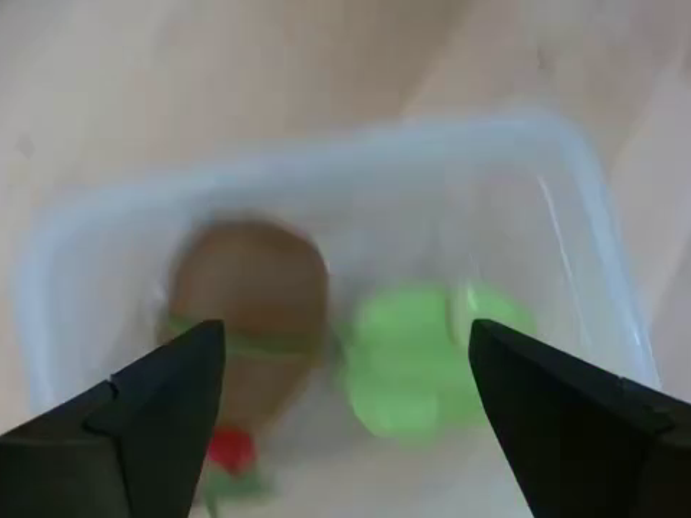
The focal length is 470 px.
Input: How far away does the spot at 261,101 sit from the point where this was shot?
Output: 184 millimeters.
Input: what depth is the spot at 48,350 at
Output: 157 millimeters.
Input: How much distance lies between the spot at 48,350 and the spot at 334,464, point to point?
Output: 113 millimeters.
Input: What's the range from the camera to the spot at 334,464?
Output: 175 millimeters.
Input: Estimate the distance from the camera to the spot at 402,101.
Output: 197 millimeters.
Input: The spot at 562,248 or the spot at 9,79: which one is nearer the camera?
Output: The spot at 9,79.
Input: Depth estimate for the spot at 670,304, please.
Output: 213 millimeters.
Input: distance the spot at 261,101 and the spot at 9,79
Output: 94 millimeters.
